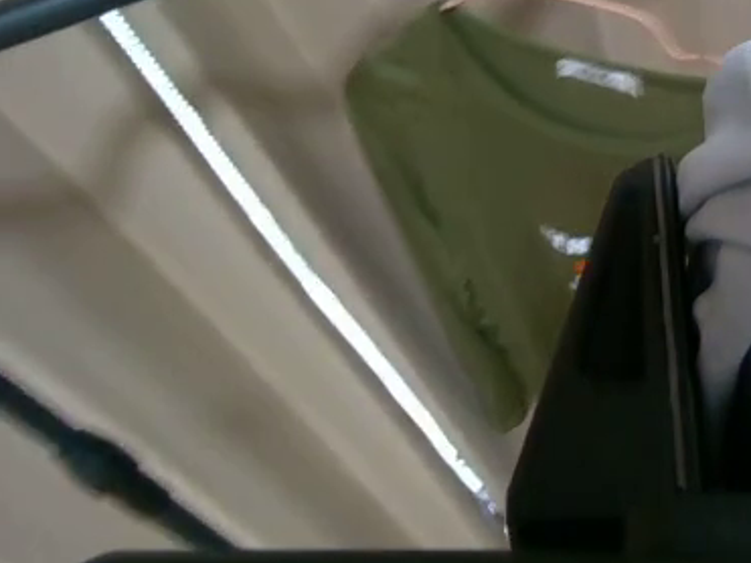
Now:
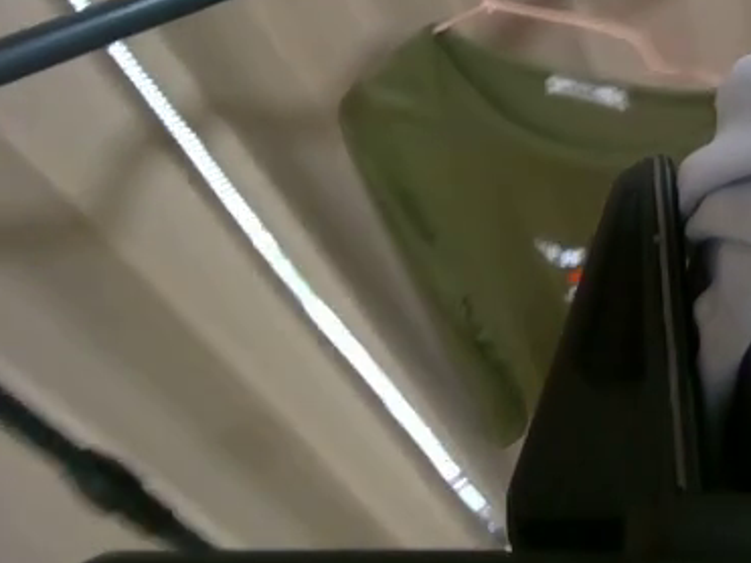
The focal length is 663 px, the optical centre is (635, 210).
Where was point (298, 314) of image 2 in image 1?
[298, 294]
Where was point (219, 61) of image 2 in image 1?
[219, 34]
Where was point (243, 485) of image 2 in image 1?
[241, 464]
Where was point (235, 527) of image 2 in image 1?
[234, 508]
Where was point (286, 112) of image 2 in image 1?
[288, 88]
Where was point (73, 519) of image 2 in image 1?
[69, 495]
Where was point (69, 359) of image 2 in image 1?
[65, 335]
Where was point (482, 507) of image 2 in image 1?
[481, 489]
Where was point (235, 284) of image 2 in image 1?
[234, 263]
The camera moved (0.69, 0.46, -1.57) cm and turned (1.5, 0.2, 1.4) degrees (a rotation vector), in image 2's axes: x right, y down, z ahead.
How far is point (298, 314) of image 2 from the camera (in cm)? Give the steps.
Same point in image 1: (298, 294)
Lens distortion: small
Without the rotation = (298, 294) rotated by (-1.5, -0.2, -1.4) degrees = (296, 320)
Disparity in y = 320 - 314 = 6 px, too small to triangulate
Depth ≈ 68.2 cm
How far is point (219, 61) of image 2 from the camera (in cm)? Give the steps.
Same point in image 1: (219, 34)
Lens distortion: small
Without the rotation = (219, 34) rotated by (-1.5, -0.2, -1.4) degrees = (214, 62)
Disparity in x = 214 - 219 = -5 px, too small to triangulate
Depth ≈ 52.5 cm
